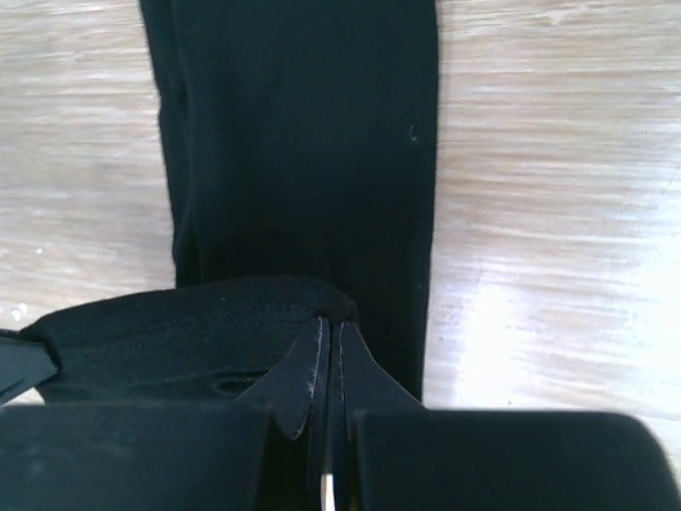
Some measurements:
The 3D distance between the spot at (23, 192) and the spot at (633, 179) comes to 34.5 cm.
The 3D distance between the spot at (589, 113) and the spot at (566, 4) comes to 4.2 cm.
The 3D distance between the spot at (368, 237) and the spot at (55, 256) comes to 21.9 cm.
